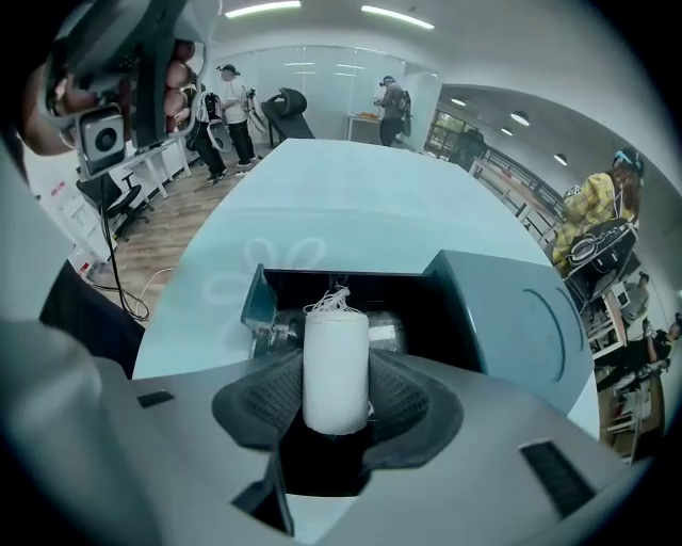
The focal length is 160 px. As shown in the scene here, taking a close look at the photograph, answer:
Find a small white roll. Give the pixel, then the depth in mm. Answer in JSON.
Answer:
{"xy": [338, 368], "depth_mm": 85}

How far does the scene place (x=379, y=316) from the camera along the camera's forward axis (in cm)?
15.6

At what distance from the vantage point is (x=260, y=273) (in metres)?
0.119

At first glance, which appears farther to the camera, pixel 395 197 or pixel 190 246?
pixel 395 197

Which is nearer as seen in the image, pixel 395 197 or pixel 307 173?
pixel 395 197

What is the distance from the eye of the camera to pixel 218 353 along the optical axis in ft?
0.394

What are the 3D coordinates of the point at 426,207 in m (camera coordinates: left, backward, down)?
(-0.174, -0.284, -0.124)

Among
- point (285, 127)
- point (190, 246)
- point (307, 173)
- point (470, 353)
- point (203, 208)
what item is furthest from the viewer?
point (203, 208)

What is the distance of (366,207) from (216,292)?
0.251 m

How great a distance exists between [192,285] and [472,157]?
3194 millimetres

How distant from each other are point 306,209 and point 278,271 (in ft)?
0.520

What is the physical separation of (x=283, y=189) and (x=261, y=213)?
8.5 centimetres

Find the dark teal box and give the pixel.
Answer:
(512, 310)

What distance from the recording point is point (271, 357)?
3.17 inches

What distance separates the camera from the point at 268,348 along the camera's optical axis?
131 mm

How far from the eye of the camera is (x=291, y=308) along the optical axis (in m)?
0.155

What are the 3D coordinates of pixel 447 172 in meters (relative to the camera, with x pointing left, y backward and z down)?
(-0.394, -0.467, -0.356)

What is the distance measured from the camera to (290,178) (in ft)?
1.038

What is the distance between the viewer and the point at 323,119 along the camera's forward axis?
285.6 centimetres
